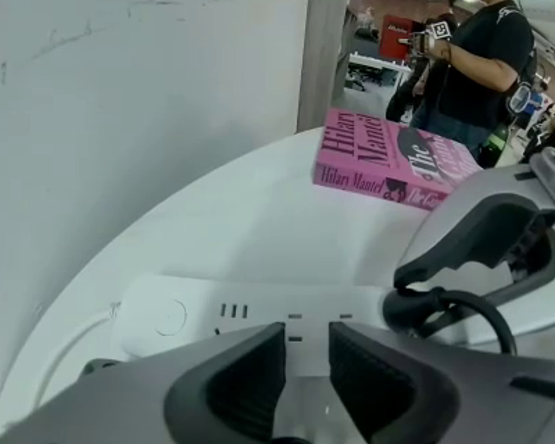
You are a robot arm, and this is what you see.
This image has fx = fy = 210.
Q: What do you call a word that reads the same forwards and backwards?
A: a palindrome
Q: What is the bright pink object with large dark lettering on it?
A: a thick book
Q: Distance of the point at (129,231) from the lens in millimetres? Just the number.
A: 188
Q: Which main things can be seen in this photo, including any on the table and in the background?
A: book, power strip, white table, gripper, people
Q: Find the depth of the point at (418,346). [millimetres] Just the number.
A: 63
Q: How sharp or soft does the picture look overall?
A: The picture looks a little soft, with fine details smeared.
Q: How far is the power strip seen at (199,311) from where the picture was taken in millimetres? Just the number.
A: 132
